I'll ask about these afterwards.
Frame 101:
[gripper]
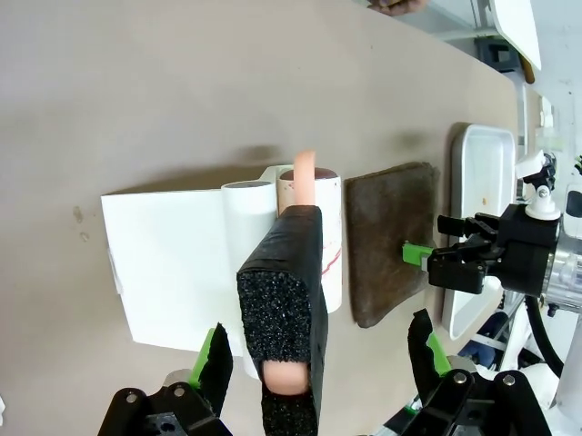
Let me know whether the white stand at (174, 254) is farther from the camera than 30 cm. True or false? False
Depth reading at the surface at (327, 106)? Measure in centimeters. 28.1 cm
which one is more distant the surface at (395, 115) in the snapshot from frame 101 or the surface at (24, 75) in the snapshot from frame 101 The surface at (395, 115) in the snapshot from frame 101
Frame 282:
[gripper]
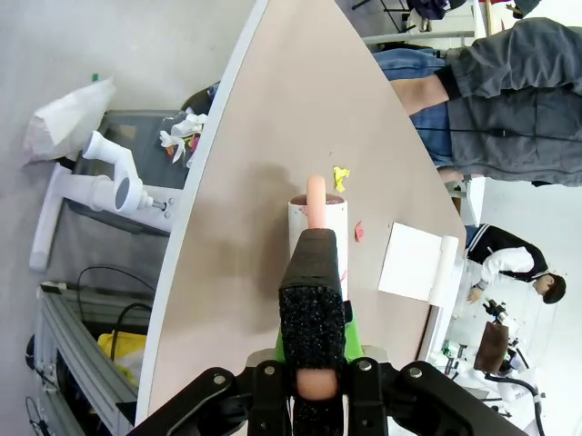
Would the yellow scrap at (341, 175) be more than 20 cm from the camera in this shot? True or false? True
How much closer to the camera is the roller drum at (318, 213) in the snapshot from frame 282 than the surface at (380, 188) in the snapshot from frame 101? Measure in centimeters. 13.8 cm
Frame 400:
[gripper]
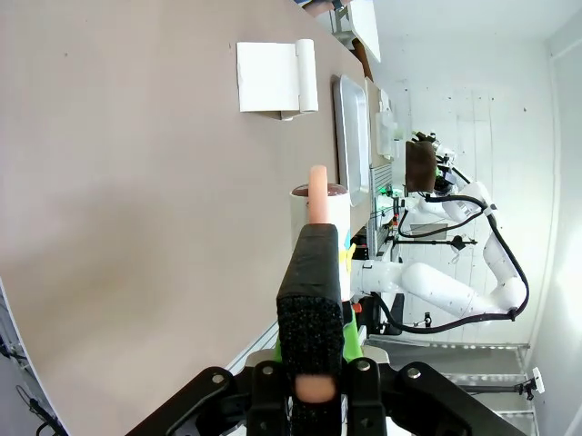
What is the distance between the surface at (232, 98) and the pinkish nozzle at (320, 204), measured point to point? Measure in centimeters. 28.3 cm
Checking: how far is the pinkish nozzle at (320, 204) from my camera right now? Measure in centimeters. 20.2 cm
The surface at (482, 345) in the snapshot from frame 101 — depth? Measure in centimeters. 185.1 cm
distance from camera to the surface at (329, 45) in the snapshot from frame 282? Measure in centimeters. 28.3 cm
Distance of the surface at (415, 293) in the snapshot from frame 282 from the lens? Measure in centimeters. 46.6 cm
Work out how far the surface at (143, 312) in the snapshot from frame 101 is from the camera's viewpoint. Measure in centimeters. 19.5 cm
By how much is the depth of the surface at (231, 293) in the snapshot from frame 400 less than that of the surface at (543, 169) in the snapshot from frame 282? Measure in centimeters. 14.0 cm
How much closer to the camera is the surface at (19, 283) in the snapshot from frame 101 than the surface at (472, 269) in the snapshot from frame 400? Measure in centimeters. 367.8 cm
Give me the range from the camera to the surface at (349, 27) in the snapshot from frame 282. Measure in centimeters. 30.6 cm
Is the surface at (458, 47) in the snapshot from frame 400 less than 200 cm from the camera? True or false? False
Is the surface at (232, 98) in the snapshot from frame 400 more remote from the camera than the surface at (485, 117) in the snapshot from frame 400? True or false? False
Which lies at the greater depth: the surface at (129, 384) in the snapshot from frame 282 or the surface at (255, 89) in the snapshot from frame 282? The surface at (129, 384) in the snapshot from frame 282
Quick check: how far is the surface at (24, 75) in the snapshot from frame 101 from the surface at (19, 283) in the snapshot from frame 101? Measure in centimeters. 12.6 cm
